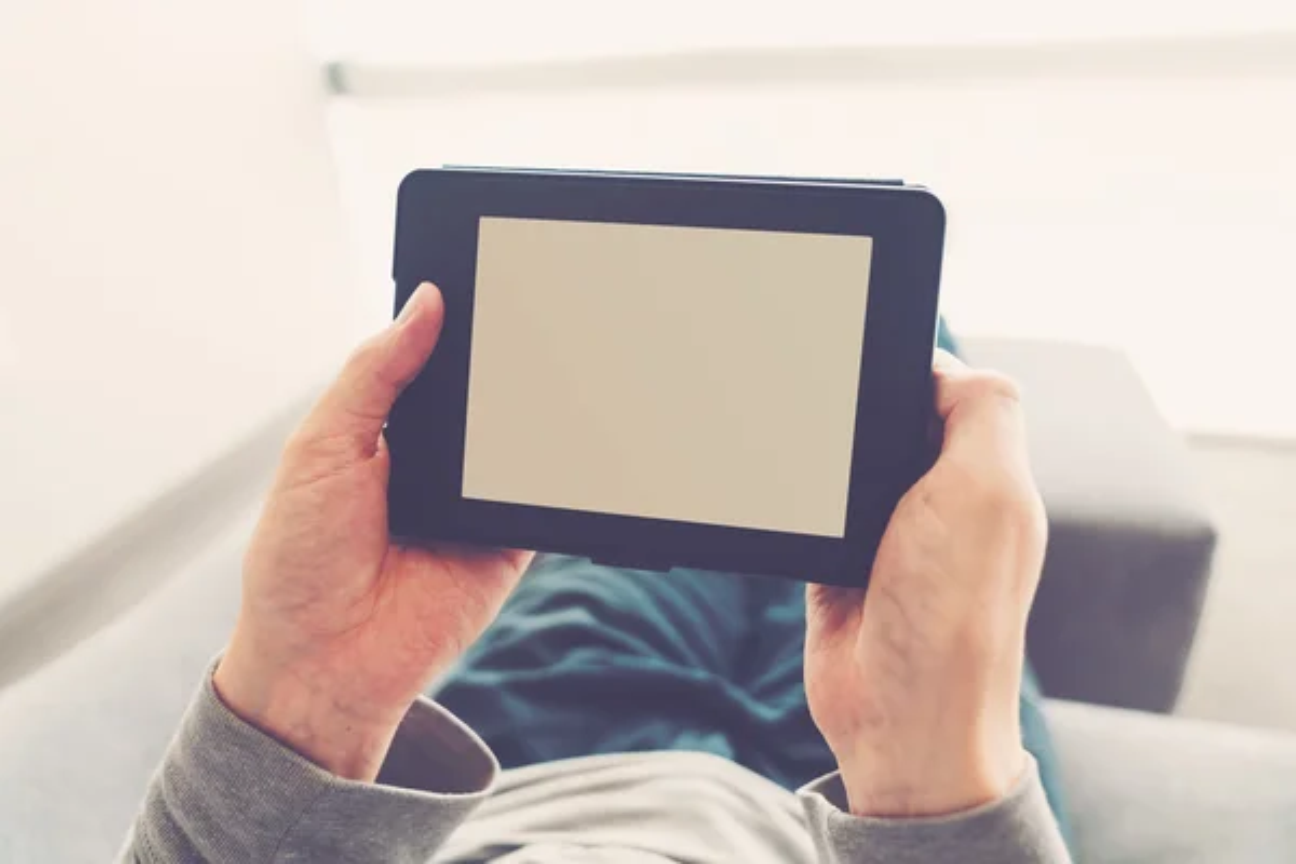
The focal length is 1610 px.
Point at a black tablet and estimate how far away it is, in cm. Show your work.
Pixel: (668, 368)
Edges: (426, 368), (927, 368)
Span in the image = 927 - 426 = 501 px
Real span: about 15.7 cm
Distance from the camera = focal length * real span / span in the image = 1610 * 15.7 / 501 = 50.5 cm
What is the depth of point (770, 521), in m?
0.506
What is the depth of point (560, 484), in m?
0.517
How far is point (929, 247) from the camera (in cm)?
48.4
